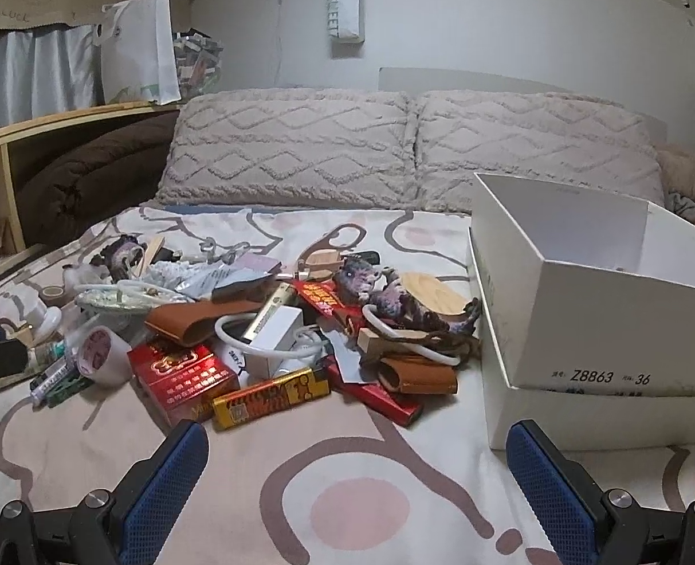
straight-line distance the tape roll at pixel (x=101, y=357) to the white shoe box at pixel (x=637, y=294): 0.352 m
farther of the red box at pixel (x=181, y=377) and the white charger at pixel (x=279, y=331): The white charger
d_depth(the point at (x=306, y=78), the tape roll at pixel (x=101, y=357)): 0.973 m
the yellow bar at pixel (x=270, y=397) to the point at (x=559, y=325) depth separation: 0.068 m
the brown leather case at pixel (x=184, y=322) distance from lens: 0.236 m
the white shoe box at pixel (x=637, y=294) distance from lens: 0.122 m
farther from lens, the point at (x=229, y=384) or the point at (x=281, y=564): The point at (x=229, y=384)
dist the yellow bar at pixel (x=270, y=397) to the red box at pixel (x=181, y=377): 0.062 m
